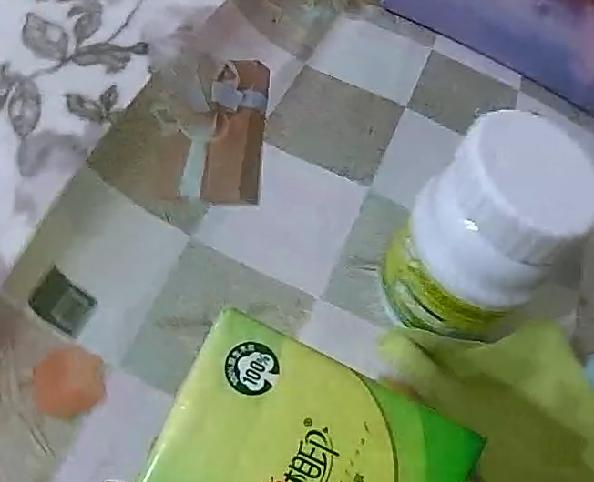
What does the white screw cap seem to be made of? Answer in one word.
Plastic
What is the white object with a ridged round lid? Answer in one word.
Bottle
Say whether the spot at pixel (408,107) sits closer to the lens than the green tissue pack at pixel (305,474) does. (Y/N)
N
Tell me: pixel (120,26) or pixel (209,226), which is nearer the camera?
Pixel (209,226)
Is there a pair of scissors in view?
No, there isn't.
